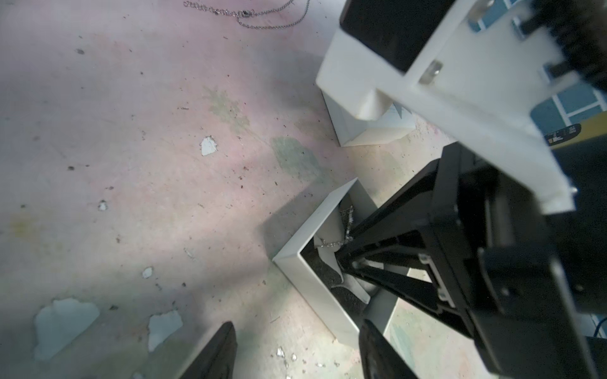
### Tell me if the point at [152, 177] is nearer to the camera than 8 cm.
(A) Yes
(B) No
B

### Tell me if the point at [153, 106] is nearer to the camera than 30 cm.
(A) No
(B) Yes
B

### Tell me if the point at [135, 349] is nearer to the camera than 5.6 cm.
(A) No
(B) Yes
A

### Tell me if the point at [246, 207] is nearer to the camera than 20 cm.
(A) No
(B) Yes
B

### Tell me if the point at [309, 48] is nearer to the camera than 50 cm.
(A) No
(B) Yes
B

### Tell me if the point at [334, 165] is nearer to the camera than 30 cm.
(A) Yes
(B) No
A

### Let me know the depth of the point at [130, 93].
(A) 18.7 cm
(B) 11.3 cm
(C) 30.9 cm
B

